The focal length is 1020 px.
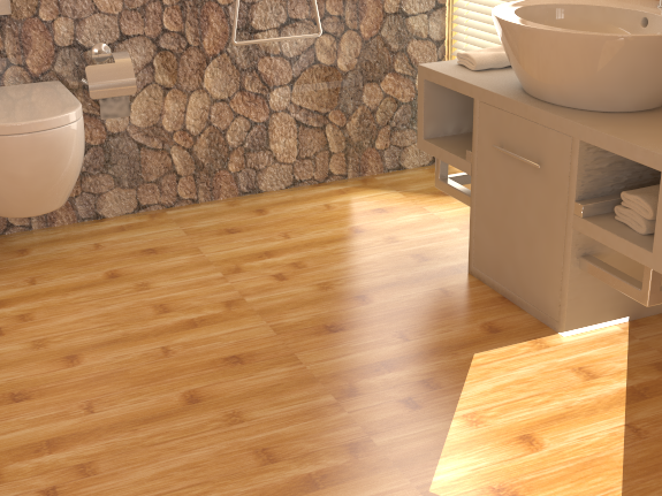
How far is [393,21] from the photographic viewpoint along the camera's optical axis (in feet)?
12.4

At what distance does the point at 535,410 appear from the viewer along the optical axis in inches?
92.1

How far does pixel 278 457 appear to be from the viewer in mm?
2178

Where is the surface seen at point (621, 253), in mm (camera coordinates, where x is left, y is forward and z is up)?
(-752, 2660, -16)

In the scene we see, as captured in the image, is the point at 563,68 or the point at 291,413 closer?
the point at 291,413

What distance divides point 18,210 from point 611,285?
1736mm

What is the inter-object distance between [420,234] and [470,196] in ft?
1.22

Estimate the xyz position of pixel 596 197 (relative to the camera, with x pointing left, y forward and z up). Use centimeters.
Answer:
(-66, 256, 13)

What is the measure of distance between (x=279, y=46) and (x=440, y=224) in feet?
2.81

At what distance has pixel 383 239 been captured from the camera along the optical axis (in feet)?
11.0

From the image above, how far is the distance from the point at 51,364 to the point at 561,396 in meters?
1.27

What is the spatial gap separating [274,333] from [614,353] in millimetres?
881

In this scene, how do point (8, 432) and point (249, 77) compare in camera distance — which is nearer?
point (8, 432)

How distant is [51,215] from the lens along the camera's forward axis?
11.5 feet

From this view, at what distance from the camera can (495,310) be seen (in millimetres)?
2837

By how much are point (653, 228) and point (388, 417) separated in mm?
759

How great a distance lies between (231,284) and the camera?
120 inches

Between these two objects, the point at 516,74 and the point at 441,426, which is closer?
the point at 441,426

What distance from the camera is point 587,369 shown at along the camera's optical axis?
2.51 m

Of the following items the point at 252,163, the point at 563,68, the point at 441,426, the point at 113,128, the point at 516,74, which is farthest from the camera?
the point at 252,163

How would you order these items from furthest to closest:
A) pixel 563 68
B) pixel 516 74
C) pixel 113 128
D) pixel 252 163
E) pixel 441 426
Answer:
pixel 252 163, pixel 113 128, pixel 516 74, pixel 563 68, pixel 441 426

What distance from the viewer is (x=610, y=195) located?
2.58 metres

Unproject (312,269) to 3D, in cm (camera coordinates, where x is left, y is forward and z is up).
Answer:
(6, 313, -7)
